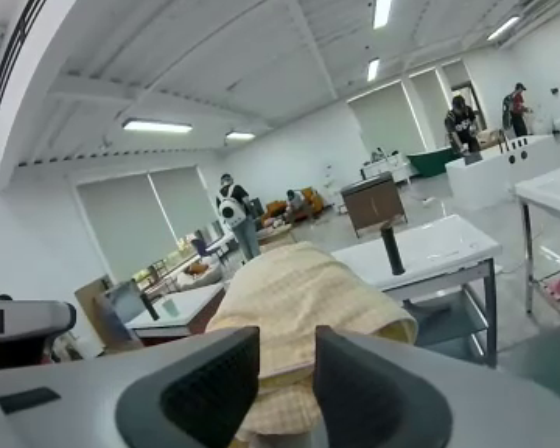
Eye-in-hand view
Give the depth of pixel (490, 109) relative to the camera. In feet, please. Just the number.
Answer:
11.4
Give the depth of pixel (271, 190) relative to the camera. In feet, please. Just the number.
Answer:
18.2
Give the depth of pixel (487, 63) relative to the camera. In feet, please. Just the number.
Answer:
10.3
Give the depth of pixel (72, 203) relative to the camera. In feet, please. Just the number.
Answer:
9.5
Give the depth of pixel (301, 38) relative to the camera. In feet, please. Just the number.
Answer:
8.3
